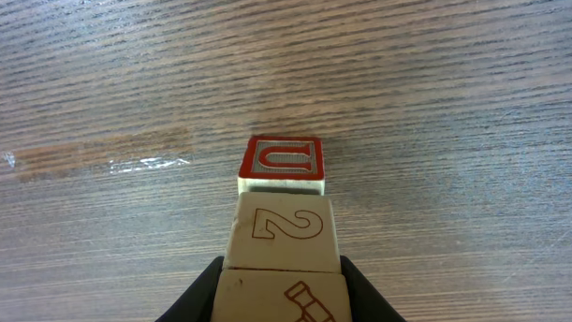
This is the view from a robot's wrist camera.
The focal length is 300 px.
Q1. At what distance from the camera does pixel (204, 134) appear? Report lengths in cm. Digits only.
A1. 12.7

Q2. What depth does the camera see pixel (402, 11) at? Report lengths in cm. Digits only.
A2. 10.0

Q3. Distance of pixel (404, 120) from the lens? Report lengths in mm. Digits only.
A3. 121

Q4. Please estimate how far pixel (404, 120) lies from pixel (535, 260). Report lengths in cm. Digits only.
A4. 11.8

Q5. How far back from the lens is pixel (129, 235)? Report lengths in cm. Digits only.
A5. 16.3

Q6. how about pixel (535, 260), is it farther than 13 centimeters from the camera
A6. Yes

